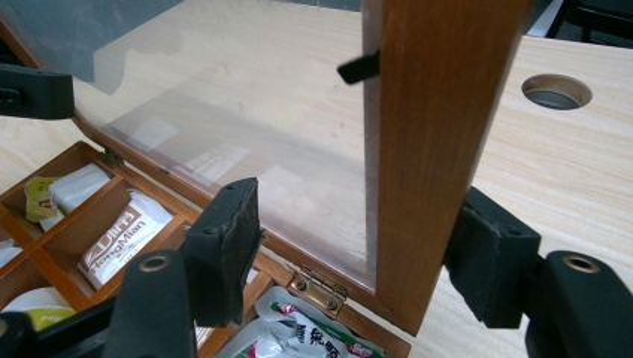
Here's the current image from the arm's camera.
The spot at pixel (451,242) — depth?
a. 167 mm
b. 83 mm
b
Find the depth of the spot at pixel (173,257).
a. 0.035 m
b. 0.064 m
b
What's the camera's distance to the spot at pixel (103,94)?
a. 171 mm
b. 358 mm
a
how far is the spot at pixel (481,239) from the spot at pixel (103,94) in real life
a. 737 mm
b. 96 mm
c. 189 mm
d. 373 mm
c
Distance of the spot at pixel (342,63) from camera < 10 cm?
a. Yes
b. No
a
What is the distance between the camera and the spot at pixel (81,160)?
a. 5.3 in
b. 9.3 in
b
